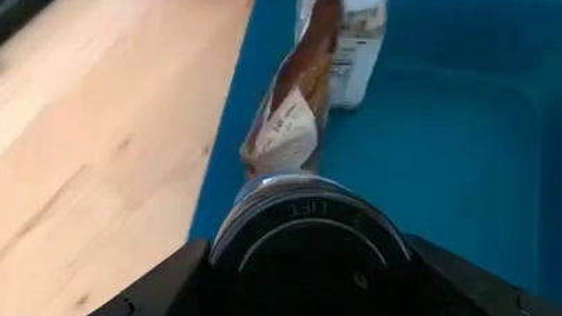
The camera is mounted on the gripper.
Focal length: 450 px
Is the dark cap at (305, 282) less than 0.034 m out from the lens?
Nope
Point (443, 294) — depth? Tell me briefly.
Along the camera's viewing axis, point (443, 294) is 0.080 m out.
